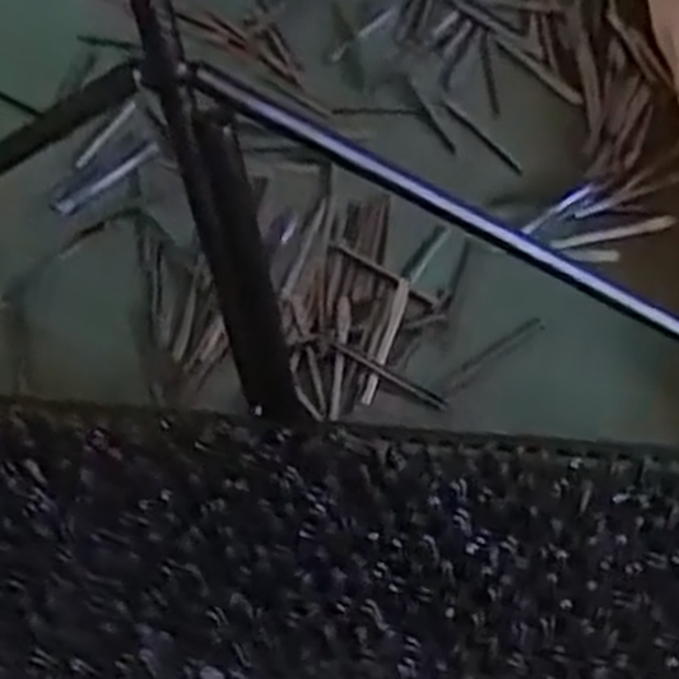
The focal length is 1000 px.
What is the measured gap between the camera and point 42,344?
53.5cm

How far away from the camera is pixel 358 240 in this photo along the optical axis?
0.542 meters

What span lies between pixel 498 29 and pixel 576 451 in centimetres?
32.3

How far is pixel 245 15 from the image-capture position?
2.123 feet

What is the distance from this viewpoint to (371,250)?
1.759ft

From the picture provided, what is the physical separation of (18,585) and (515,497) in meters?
0.184

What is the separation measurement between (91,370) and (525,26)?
32.2cm

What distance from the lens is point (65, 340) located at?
53.5 centimetres

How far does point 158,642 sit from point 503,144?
35.4 centimetres

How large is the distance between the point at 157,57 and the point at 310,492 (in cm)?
16.3

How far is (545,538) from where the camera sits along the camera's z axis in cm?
35.5

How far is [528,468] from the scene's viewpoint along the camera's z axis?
1.228 ft

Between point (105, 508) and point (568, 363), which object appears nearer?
point (105, 508)

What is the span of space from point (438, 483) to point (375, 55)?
327 mm

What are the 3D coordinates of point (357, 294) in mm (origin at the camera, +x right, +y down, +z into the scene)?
(10, -20, 517)

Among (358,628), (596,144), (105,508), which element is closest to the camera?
(358,628)

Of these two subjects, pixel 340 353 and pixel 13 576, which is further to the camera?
pixel 340 353

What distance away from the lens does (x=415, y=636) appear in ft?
1.116

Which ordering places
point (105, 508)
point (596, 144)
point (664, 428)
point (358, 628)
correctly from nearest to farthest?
point (358, 628), point (105, 508), point (664, 428), point (596, 144)

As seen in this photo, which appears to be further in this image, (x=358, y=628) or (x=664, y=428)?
(x=664, y=428)

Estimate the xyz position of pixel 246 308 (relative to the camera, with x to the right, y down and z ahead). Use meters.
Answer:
(-0.032, -0.009, 0.359)

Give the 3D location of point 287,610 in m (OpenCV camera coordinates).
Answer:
(-0.018, 0.095, 0.342)

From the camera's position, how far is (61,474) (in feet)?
1.277
